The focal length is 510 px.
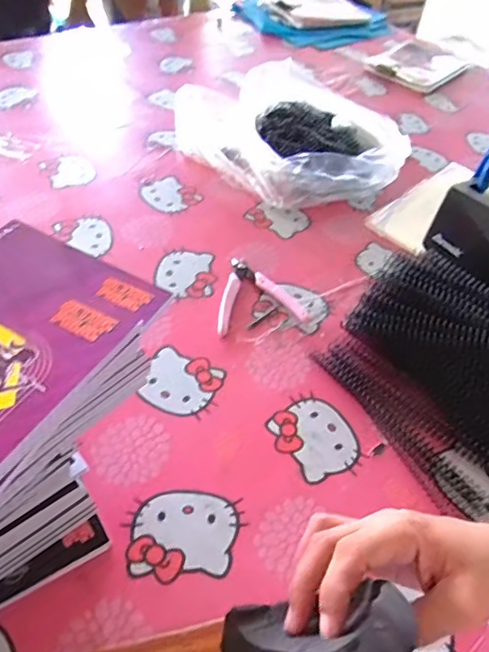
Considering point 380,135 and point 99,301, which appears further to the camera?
point 380,135

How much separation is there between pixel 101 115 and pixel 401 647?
33.42 inches

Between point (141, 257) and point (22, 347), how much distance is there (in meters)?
0.324

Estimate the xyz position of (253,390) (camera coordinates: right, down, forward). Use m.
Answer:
(0.009, 0.063, 0.498)

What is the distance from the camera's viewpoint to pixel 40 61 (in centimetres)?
95.1

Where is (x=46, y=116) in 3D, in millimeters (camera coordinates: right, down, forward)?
(-322, -340, 824)

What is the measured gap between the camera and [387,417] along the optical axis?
0.487 metres

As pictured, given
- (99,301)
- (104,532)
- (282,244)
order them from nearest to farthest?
(99,301) → (104,532) → (282,244)

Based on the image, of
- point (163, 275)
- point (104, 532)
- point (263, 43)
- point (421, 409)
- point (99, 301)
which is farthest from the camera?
point (263, 43)

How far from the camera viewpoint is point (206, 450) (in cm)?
45.4

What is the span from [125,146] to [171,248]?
0.252m

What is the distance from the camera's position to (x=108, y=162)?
74.7cm

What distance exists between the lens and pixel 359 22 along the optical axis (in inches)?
48.89

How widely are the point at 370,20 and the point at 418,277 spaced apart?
1.018m

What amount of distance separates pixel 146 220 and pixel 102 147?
19.1 cm

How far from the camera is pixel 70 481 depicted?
14.50 inches

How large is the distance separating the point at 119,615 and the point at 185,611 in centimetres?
4.7

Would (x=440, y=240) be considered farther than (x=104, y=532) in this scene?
Yes

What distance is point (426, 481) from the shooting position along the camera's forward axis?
45.1cm

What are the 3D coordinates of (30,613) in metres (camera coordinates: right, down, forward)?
(-0.151, 0.203, 0.357)

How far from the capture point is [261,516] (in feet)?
1.380

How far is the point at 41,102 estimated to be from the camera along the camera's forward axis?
853 mm

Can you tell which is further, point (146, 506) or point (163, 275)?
point (163, 275)
